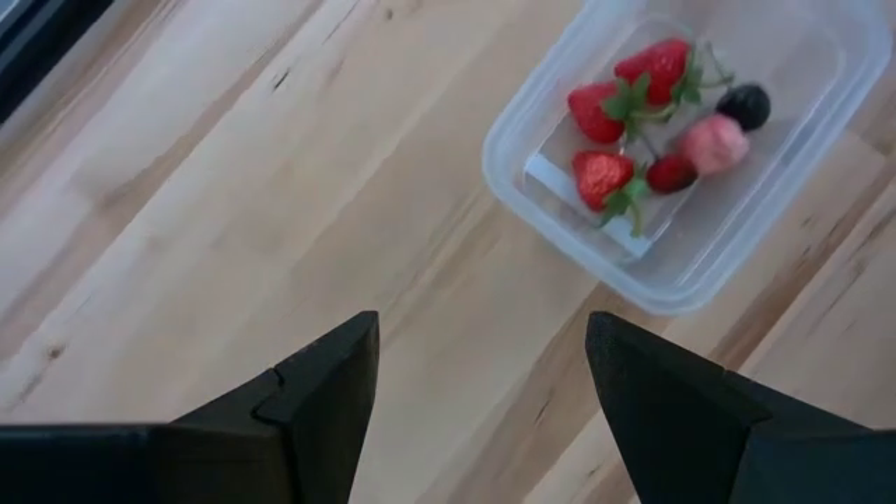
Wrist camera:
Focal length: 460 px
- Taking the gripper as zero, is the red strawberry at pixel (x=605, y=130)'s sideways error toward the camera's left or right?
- right
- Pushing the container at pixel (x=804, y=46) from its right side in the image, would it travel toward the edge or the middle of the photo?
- the middle
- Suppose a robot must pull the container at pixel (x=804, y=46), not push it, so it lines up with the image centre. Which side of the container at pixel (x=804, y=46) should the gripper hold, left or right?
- left
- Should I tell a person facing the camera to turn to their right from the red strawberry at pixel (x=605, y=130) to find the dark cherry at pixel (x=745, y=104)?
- no
